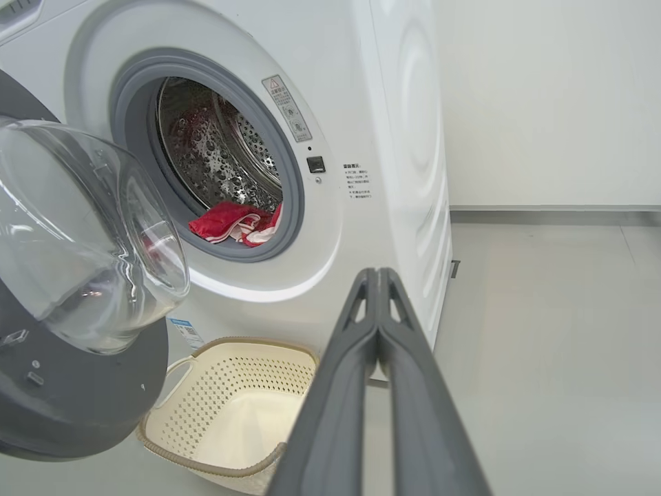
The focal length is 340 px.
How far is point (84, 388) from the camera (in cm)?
29.3
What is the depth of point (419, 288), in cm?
54.7
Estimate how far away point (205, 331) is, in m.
0.724
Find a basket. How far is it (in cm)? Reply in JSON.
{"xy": [218, 426], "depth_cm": 64.0}
